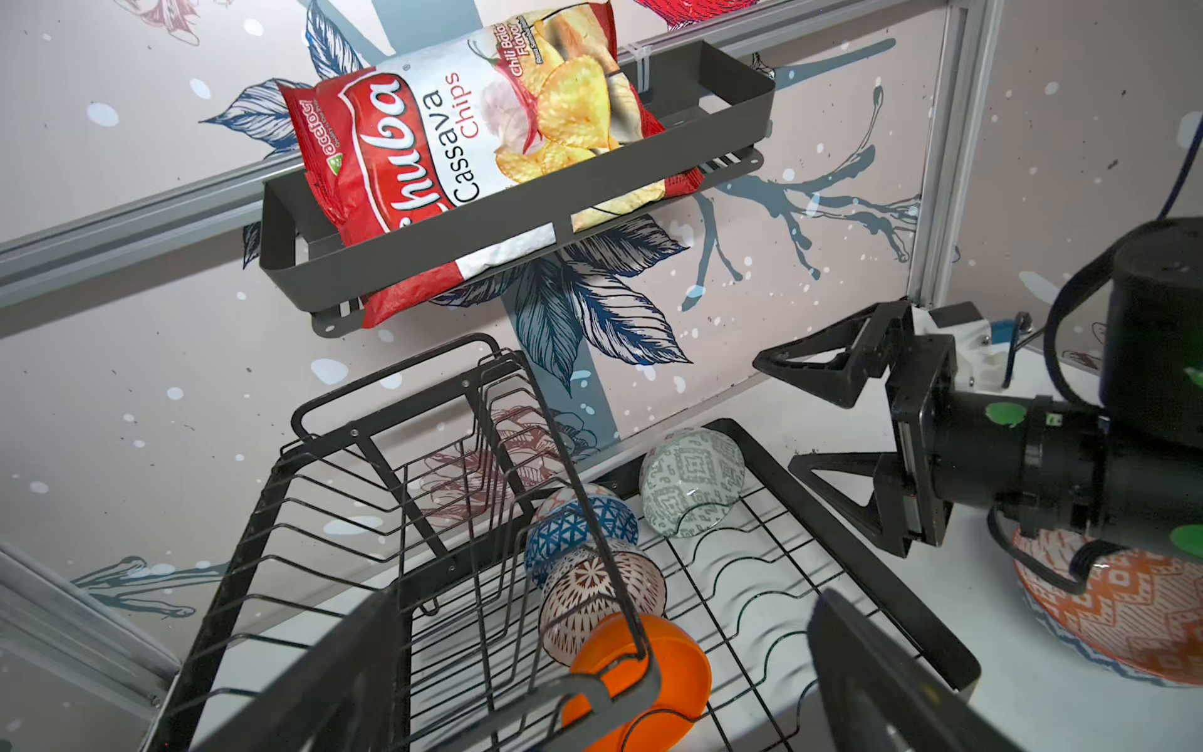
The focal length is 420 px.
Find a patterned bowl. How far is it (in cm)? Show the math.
Pixel: (691, 474)
Opposite edges: (640, 490), (744, 472)
Span in pixels = sqrt((744 - 640)^2 + (490 - 472)^2) = 106 px
Real span ≈ 11.4 cm
Depth = focal length * real span / span in pixels = 420 * 11.4 / 106 = 45.2 cm
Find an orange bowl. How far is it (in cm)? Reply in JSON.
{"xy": [658, 729], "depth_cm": 32.2}
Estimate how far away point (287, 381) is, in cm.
45.5
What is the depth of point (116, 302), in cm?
37.7
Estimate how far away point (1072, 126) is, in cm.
48.7
